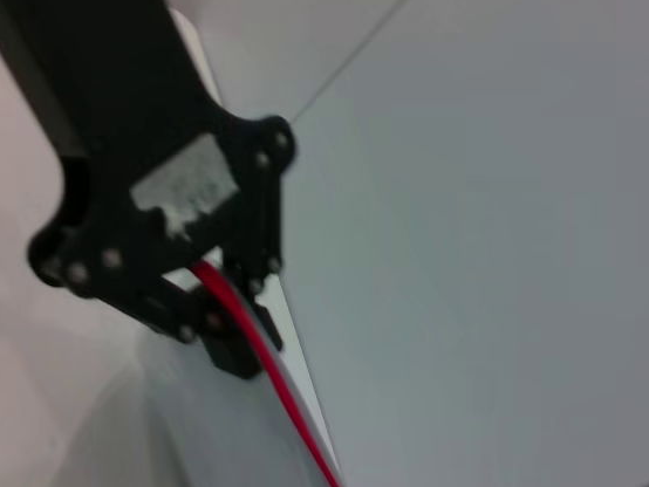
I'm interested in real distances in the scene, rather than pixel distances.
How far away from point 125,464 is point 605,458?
261mm

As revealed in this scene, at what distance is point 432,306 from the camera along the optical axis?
1.561ft

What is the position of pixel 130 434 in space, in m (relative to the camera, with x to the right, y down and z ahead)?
(-0.109, 0.108, 0.401)

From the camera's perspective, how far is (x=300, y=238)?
1.878 ft

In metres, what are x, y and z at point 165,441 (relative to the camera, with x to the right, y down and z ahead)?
(-0.092, 0.116, 0.414)

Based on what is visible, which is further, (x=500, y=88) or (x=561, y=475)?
(x=500, y=88)

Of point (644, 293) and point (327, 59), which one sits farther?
point (327, 59)

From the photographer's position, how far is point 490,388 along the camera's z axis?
1.439 ft

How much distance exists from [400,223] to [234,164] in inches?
12.79

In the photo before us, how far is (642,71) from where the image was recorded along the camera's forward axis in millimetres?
401

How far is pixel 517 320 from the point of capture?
0.43 meters

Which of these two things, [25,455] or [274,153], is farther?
[25,455]

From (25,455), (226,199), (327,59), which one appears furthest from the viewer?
(327,59)

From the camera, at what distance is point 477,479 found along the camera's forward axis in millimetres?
437

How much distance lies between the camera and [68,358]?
40.0 cm

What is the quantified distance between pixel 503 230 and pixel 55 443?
0.29 m

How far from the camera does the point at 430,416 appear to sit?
46.6 cm

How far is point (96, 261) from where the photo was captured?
173 millimetres

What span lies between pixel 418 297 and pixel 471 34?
18.2cm

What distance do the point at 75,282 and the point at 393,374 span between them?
1.140ft

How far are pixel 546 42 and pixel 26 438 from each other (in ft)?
1.22

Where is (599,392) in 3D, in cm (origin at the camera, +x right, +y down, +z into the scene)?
(15.1, 8.2, 39.3)

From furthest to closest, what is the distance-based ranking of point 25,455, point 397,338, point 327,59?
point 327,59 > point 397,338 > point 25,455
